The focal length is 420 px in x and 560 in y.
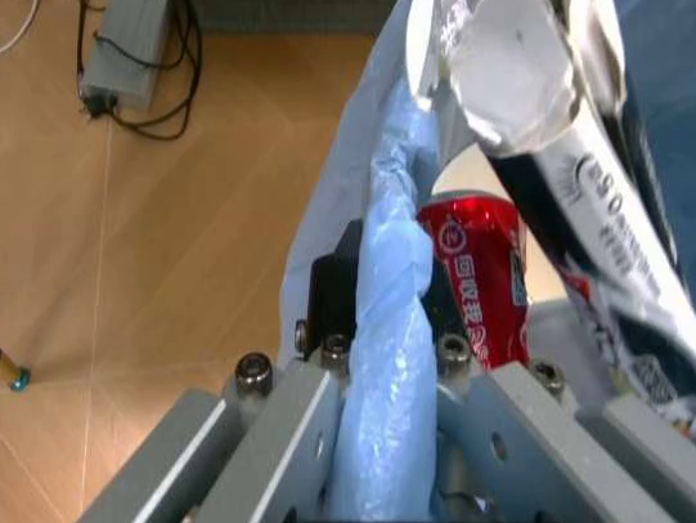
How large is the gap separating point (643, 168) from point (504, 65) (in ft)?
0.115

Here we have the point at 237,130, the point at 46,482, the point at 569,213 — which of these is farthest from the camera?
the point at 237,130

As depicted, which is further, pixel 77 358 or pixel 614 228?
pixel 77 358

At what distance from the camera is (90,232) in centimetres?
82.6

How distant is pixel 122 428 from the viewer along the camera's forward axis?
2.426 ft

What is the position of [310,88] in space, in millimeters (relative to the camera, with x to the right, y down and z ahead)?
(-88, -312, 997)

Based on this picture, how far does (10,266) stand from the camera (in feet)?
2.580

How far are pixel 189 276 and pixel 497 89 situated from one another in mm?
828

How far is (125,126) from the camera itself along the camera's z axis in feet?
2.950

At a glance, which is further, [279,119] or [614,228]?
[279,119]

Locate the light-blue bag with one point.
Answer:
(385, 360)

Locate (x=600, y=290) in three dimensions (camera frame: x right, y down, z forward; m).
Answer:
(0.059, 0.005, 0.099)

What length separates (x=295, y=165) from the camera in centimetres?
93.2

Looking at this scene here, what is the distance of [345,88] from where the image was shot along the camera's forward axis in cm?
101.4

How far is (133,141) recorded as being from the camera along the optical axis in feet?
2.934

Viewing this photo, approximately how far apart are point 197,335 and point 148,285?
0.126 m

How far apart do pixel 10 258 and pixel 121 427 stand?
34.1 cm

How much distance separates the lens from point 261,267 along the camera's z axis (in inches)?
33.73
